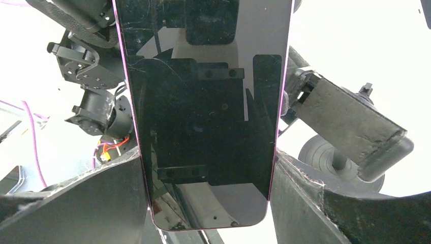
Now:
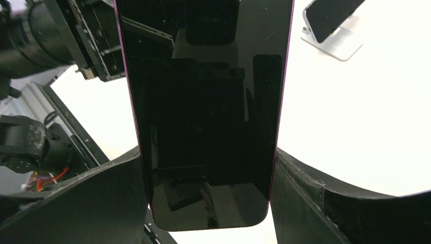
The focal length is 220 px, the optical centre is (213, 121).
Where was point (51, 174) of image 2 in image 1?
[115, 141]
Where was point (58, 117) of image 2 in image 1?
[126, 91]
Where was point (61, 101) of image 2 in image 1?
hidden
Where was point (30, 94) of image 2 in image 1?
hidden
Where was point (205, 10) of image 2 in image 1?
moved
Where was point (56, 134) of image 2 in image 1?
[123, 105]
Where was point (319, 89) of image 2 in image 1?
[417, 88]
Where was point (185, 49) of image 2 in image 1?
moved
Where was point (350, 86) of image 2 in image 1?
out of view
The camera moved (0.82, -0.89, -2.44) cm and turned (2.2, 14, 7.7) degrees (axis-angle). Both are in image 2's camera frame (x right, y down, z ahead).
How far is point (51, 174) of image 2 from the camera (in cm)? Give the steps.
In image 1: (115, 141)
Lens distortion: small
Corrected for the turn = (115, 141) rotated by (-2.2, -14, -7.7) degrees = (45, 173)
Parallax in x = 45 - 51 = -6 px, too small to triangulate
Depth by eye ≈ 44.9 cm
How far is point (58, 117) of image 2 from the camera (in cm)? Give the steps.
In image 1: (126, 91)
Lens distortion: small
Corrected for the turn = (126, 91) rotated by (-2.2, -14, -7.7) degrees = (53, 113)
Parallax in x = 53 - 58 = -5 px, too small to triangulate
Depth by eye ≈ 53.5 cm
